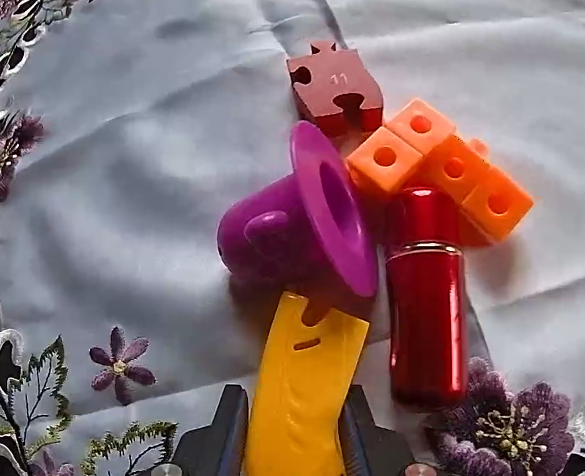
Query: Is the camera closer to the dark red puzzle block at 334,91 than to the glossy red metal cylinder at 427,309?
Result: no
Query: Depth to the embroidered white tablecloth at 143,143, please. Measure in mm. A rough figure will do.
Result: 176 millimetres
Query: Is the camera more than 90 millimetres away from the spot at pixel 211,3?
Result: yes
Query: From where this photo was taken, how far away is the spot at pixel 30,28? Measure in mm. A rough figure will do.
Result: 232 millimetres
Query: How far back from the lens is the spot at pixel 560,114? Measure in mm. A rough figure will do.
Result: 161 millimetres
